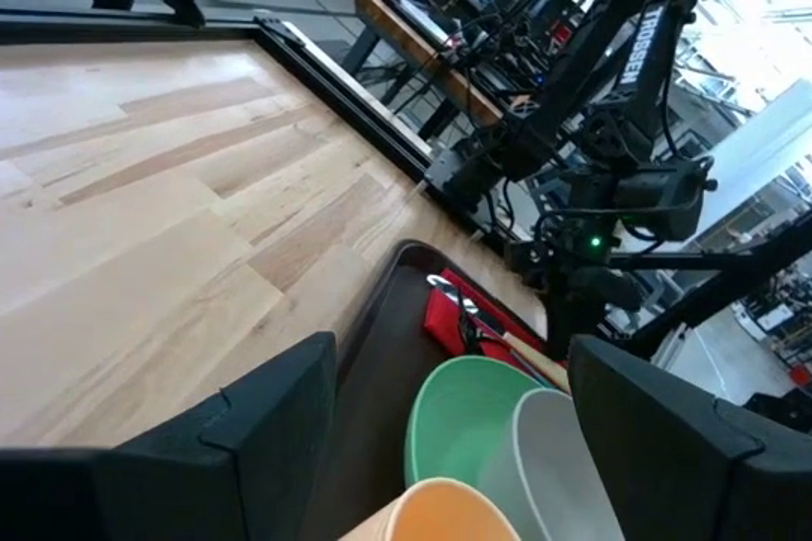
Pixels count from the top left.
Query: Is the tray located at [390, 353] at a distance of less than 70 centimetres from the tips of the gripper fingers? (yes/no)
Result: yes
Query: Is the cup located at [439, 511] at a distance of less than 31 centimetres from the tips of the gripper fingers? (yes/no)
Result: yes
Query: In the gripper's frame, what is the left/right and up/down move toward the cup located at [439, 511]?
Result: 0.1 centimetres to the right, 12.2 centimetres down
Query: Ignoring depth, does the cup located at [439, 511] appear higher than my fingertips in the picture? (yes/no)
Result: no
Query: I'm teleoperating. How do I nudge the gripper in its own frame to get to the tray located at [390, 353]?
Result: 3.2 centimetres to the left, 14.4 centimetres down, 26.2 centimetres forward
